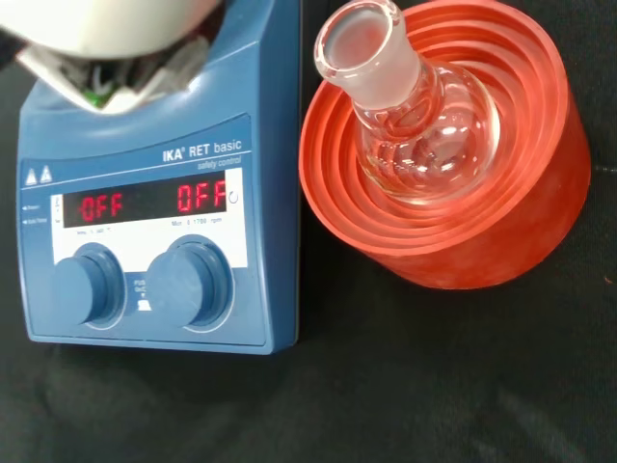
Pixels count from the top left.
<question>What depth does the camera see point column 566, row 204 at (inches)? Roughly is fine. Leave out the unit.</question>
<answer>8</answer>
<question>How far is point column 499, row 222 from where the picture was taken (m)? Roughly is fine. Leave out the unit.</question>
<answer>0.17</answer>
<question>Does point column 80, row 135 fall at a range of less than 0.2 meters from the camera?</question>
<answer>no</answer>
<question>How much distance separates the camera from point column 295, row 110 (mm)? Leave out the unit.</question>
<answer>248</answer>
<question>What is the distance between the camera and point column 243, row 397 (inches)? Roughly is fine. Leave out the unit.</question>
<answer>10</answer>
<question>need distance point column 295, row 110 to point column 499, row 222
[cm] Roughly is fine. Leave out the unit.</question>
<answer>11</answer>
